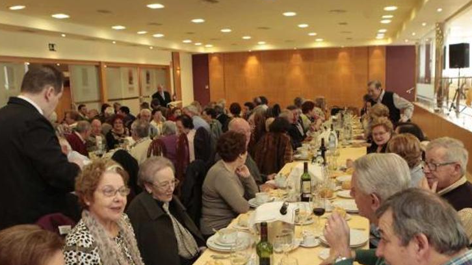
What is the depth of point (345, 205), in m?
3.67
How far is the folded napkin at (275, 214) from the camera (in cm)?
269.1
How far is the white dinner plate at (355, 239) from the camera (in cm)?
281.1
